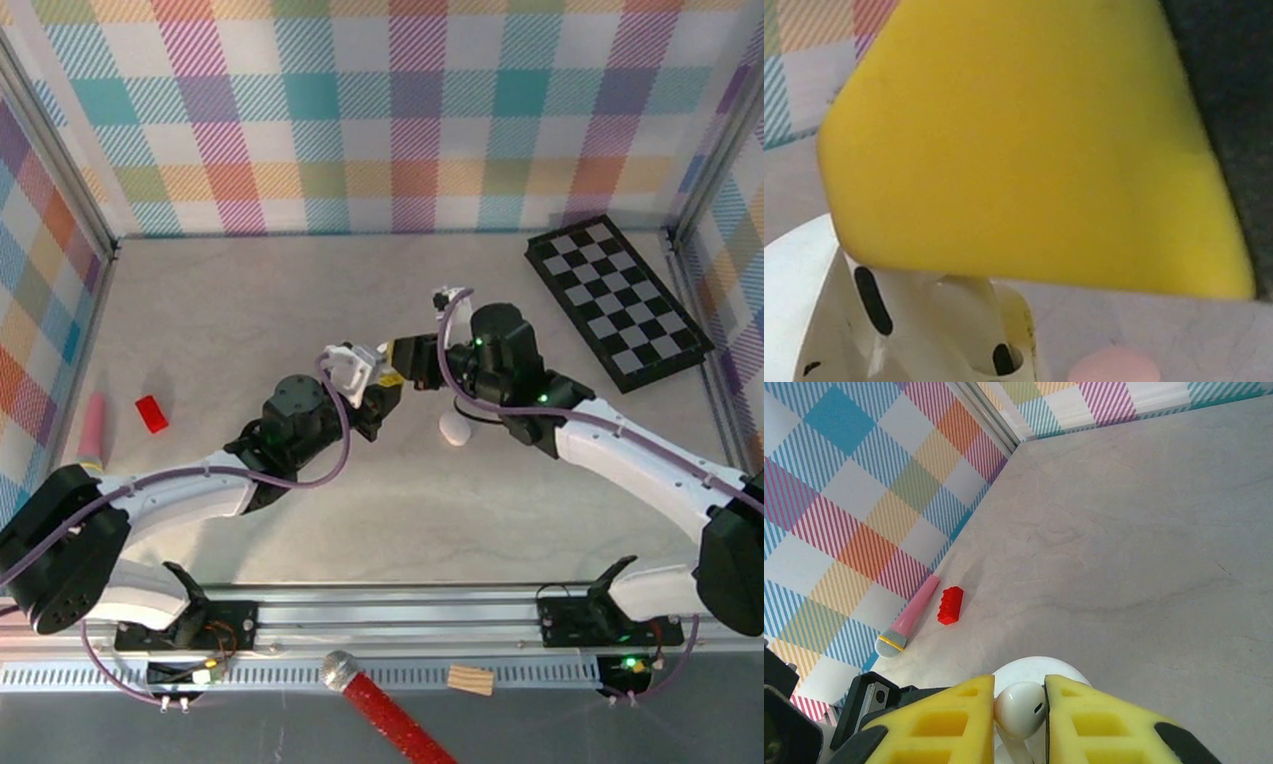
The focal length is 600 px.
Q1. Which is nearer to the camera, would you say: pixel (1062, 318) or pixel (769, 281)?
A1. Pixel (769, 281).

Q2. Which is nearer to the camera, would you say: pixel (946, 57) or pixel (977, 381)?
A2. Pixel (946, 57).

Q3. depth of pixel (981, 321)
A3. 75 mm.

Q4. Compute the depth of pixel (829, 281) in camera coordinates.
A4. 63 mm.

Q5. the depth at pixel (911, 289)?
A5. 63 mm.

